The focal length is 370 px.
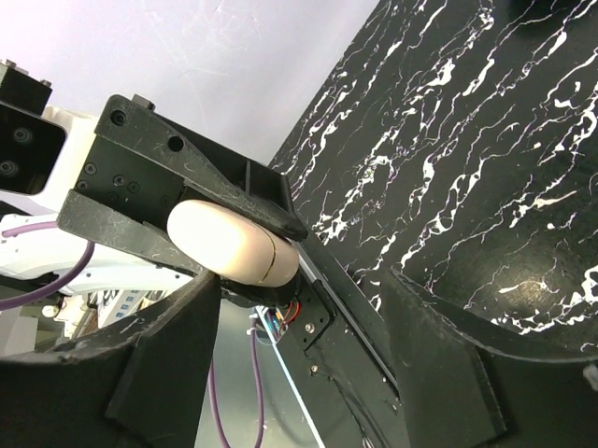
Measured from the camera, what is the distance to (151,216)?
0.661 ft

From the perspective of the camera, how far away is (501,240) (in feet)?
1.237

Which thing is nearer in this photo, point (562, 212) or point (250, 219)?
point (250, 219)

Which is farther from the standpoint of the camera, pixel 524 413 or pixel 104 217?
pixel 104 217

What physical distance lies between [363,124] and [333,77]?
0.505 ft

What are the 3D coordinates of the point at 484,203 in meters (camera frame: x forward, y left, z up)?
(0.401, -0.200, 0.026)

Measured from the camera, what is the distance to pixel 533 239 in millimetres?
356

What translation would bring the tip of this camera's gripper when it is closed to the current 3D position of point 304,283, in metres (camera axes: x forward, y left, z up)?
(0.402, -0.004, -0.064)

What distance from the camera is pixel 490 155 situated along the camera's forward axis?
0.412 m

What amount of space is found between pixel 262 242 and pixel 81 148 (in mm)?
132

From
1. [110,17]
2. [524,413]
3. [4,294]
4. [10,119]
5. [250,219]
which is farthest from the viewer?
[110,17]

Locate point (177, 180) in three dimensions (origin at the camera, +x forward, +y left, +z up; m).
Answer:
(0.201, 0.069, 0.026)

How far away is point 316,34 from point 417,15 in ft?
0.606

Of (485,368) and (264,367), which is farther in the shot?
(264,367)

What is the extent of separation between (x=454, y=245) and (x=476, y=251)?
2.5 cm

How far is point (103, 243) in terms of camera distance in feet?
0.596

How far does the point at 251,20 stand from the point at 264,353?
55.0 cm

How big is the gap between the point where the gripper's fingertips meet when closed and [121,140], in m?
0.112

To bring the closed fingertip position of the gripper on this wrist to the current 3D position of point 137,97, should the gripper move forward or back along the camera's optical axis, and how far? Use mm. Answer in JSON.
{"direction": "forward", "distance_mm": 46}

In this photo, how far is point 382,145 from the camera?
53.2 cm

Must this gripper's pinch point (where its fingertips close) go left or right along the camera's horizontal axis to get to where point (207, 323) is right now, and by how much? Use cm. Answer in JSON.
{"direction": "left", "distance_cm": 3.2}

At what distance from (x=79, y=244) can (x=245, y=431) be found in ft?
1.223

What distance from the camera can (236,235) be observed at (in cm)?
12.8

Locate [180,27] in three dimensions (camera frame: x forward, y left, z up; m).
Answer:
(0.577, 0.194, 0.320)

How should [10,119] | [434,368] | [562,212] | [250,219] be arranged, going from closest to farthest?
[434,368], [250,219], [10,119], [562,212]

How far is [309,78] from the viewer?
0.702 metres

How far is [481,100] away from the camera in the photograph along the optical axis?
43.9cm
